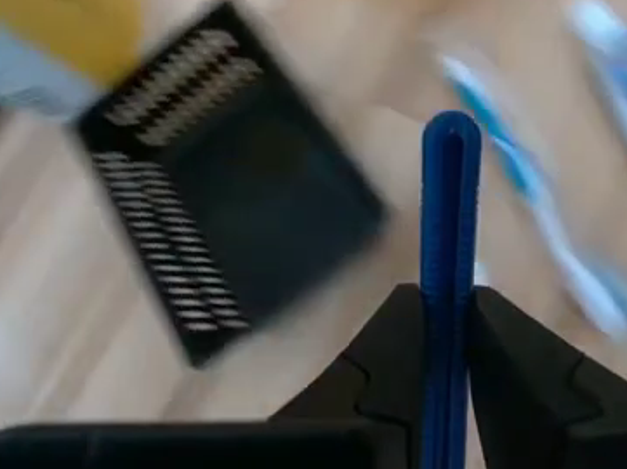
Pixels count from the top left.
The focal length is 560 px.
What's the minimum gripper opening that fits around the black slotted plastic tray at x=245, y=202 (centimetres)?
10.8 centimetres
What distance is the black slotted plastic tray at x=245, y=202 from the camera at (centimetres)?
31.4 centimetres
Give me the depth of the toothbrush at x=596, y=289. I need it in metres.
0.253 metres
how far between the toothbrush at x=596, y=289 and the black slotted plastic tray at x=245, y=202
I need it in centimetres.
18.9 centimetres
